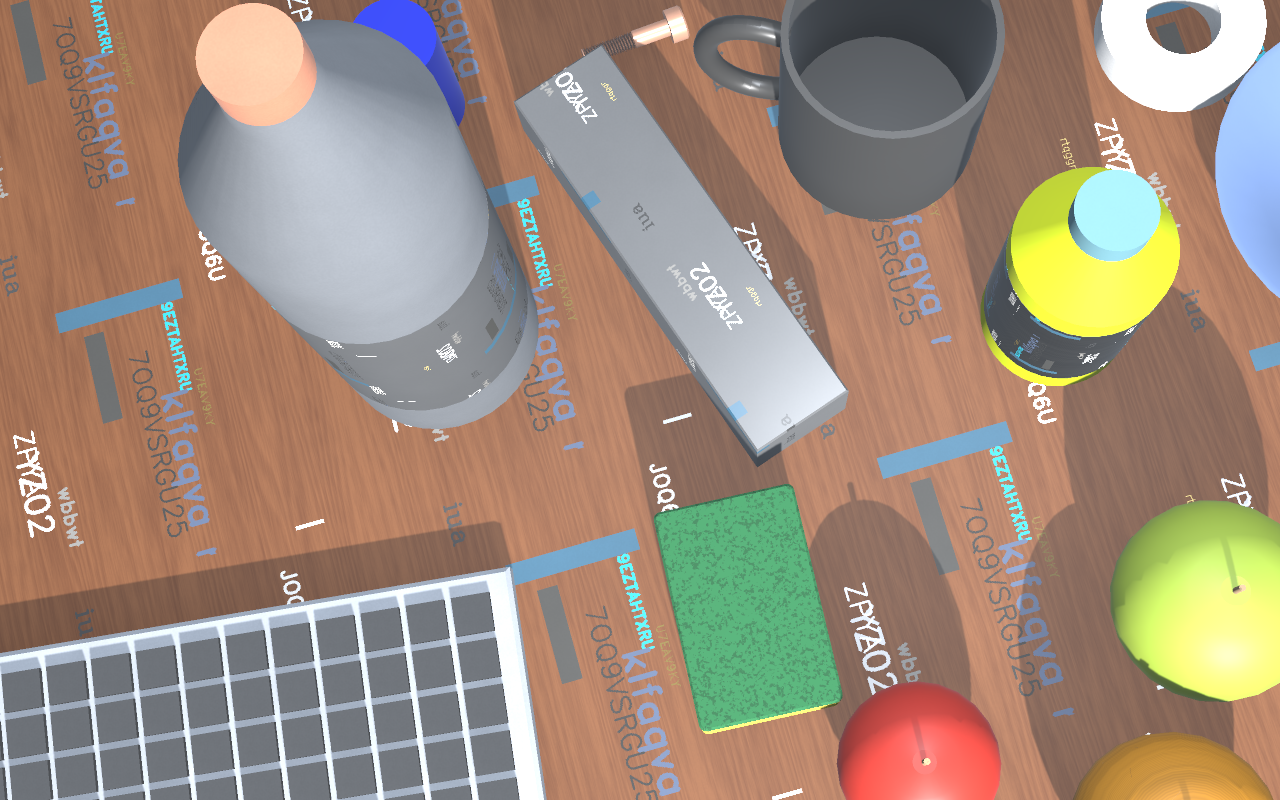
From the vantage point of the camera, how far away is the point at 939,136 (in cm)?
72.8

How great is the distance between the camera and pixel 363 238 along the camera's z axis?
1.888 feet

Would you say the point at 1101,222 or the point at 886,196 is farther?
the point at 886,196

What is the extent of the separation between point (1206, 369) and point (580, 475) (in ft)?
0.880

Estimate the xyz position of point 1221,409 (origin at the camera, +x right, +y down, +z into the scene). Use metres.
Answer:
(0.244, 0.004, 0.793)

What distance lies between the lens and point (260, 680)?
77.8 centimetres

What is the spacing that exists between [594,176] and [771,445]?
0.135m

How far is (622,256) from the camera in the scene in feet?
2.575

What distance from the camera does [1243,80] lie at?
801mm

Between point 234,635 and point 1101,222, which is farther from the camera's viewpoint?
point 234,635

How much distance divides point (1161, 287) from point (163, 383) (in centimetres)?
42.1

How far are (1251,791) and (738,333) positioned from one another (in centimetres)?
26.4

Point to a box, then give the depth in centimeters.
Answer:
[681, 256], 78.3 centimeters

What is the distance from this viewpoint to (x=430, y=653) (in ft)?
2.545

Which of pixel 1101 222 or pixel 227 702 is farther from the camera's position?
pixel 227 702

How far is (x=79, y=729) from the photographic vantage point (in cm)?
77.8

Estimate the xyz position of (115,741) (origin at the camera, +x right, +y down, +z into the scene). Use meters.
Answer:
(-0.216, 0.141, 0.779)

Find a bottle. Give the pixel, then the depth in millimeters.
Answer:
(357, 212), 568 millimeters

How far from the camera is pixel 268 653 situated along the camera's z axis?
78.3cm
